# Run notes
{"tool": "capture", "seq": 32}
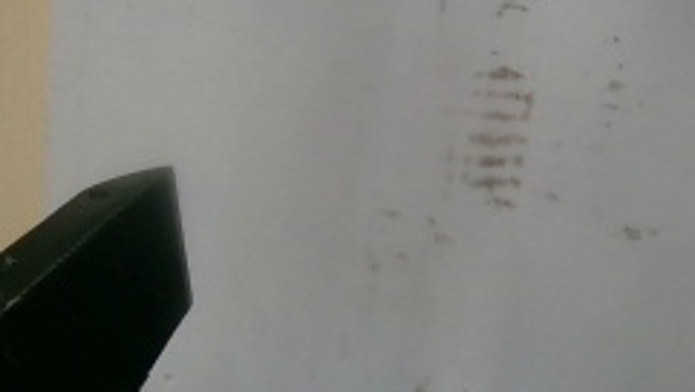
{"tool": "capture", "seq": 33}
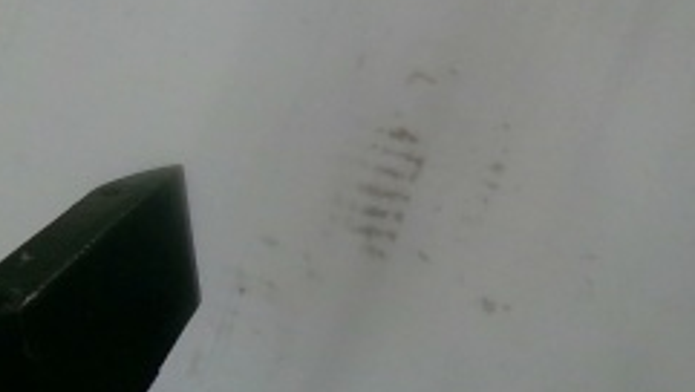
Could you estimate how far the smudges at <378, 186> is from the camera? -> 0.347 m
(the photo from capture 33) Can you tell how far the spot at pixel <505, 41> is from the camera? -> 0.333 m
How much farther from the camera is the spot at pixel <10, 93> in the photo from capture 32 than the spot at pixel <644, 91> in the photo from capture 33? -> 0.096 m
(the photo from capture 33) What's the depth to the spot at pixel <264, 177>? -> 0.359 m
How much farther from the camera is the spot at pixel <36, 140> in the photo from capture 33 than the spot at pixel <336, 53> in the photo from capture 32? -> 0.052 m
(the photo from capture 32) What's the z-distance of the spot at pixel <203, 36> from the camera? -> 0.352 m
